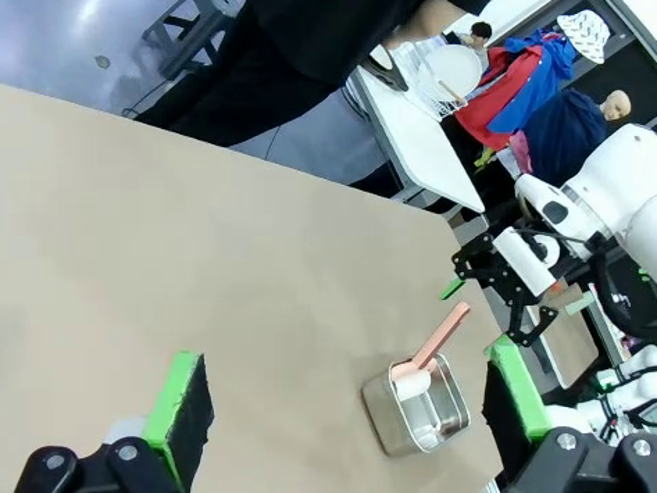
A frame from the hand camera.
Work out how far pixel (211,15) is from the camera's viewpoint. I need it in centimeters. Roughly 199 centimeters.
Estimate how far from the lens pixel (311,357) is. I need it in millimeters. Maybe 609 millimeters.
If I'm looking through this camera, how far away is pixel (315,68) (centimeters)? Somewhere near 107 centimeters.
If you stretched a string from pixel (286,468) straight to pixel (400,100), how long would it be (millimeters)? The distance is about 1385 millimeters.
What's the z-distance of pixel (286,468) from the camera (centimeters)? Looks like 48 centimeters.
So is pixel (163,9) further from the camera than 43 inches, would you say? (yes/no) Yes
